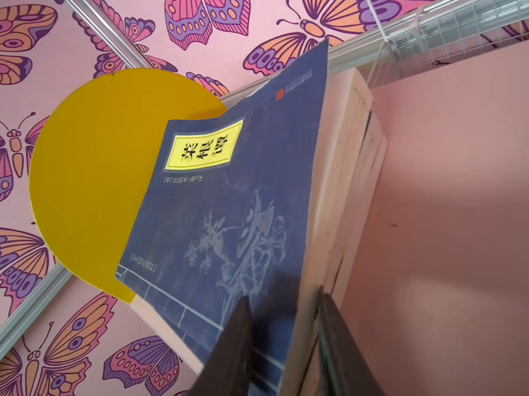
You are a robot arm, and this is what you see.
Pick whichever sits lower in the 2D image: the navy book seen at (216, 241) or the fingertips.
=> the fingertips
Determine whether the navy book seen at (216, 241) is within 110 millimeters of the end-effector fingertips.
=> yep
